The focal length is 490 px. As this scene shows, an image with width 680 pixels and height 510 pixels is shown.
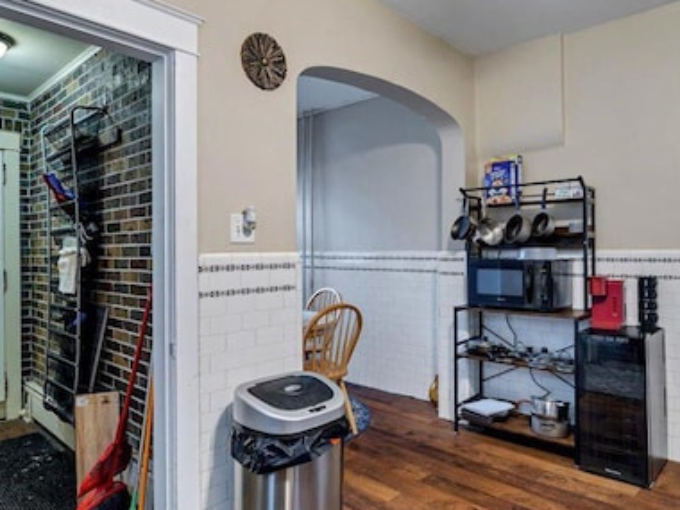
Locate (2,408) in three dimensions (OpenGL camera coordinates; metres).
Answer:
(-2.54, -1.16, -3.71)

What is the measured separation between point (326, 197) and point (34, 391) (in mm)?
2886

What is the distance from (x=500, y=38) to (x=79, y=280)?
3023mm

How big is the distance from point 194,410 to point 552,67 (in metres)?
2.99

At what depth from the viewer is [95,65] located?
2827 millimetres

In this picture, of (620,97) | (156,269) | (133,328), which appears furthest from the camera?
(620,97)

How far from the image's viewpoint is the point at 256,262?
85.2 inches

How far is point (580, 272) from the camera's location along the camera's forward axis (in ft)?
10.3

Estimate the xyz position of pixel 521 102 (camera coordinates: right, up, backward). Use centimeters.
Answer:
(124, 104, -336)

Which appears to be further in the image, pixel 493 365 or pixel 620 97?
pixel 493 365

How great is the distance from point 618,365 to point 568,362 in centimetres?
50

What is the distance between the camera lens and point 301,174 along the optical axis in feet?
16.4

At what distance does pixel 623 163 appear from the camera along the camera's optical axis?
118 inches

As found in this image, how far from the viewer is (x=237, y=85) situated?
2.09 m

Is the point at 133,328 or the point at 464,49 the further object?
the point at 464,49

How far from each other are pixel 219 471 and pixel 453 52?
295 centimetres

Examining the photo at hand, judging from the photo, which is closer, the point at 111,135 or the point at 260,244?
the point at 260,244

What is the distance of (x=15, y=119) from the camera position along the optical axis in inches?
149

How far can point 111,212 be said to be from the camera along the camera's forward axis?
8.68 ft

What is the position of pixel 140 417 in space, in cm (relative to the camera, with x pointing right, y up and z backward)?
(-93, -76, -231)

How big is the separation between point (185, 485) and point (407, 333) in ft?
8.36

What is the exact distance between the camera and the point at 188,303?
1.92 meters

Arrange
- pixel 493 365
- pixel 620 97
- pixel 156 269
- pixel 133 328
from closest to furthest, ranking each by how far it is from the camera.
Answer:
pixel 156 269 < pixel 133 328 < pixel 620 97 < pixel 493 365
